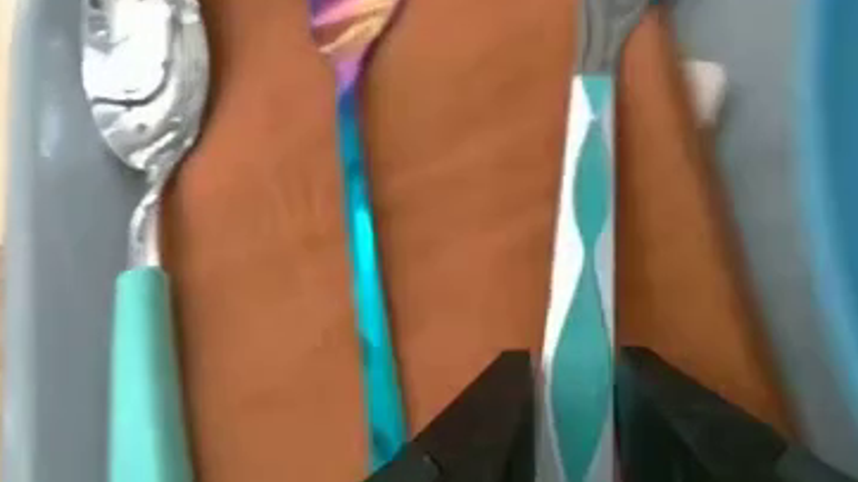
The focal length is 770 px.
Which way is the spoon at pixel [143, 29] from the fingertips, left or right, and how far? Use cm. 9.7 cm left
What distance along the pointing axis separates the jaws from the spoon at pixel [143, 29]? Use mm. 89 mm
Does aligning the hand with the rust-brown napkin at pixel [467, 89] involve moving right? no
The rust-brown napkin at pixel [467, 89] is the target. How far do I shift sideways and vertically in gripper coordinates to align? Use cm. 1.9 cm left and 3.4 cm up
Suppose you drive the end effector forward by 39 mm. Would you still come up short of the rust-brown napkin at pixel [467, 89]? yes
